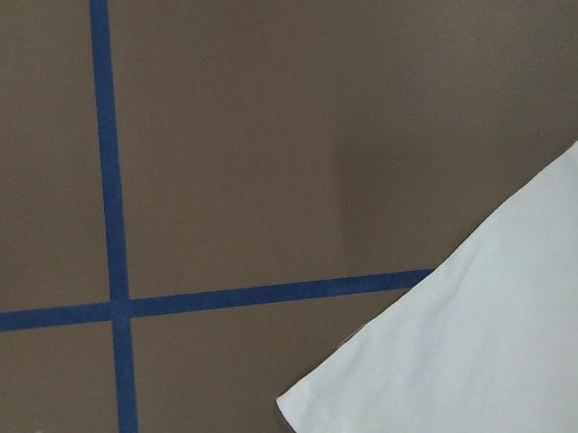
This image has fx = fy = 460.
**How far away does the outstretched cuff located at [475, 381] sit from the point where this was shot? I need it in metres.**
about 0.266 m

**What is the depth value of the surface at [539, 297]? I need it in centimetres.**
about 27.4 cm

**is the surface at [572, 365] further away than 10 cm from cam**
yep

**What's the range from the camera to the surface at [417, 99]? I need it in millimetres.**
about 274 mm

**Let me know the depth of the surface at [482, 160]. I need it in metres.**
about 0.276 m

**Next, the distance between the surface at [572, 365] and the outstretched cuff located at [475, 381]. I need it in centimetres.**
about 6.3 cm

